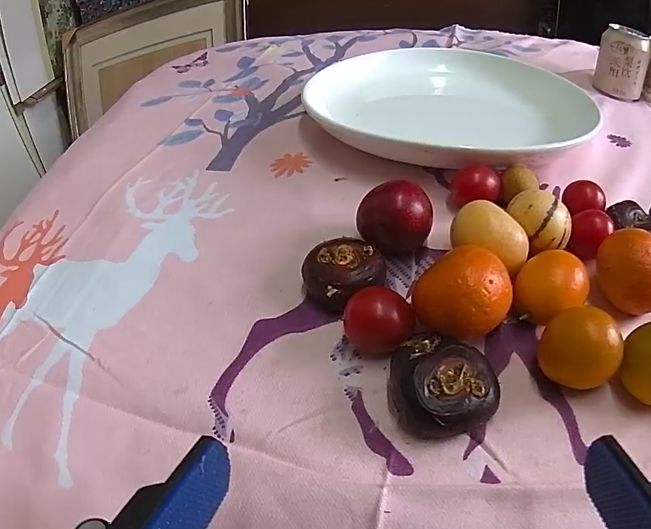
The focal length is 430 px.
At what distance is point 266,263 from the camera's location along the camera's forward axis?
0.249 m

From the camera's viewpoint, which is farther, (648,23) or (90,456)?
(648,23)

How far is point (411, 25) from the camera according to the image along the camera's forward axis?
1071mm

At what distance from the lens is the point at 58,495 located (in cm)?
15.3

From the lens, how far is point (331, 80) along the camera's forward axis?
0.388 metres

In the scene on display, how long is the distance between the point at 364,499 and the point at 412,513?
1.9cm

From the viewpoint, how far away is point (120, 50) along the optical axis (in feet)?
3.696

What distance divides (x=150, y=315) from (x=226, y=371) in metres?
0.065

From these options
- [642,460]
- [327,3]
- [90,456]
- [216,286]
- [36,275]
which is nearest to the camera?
[642,460]

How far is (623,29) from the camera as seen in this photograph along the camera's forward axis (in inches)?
15.17

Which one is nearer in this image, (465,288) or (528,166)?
(465,288)

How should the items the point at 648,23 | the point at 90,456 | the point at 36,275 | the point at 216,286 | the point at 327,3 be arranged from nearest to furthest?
the point at 90,456 → the point at 216,286 → the point at 36,275 → the point at 327,3 → the point at 648,23

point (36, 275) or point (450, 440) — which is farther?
point (36, 275)

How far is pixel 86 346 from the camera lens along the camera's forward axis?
0.216 m

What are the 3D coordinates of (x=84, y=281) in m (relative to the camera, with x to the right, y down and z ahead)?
(-0.160, 0.006, 0.255)

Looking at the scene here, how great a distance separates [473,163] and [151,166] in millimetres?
266

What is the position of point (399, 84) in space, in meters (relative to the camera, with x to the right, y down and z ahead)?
(0.068, -0.185, 0.412)

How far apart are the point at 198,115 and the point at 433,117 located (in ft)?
0.784

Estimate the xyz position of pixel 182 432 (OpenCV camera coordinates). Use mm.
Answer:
(-66, 72, 175)

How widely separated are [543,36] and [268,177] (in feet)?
3.690

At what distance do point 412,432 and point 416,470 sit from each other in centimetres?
1.7

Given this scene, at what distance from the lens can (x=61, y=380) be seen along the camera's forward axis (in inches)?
7.89

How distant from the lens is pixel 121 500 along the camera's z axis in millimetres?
152
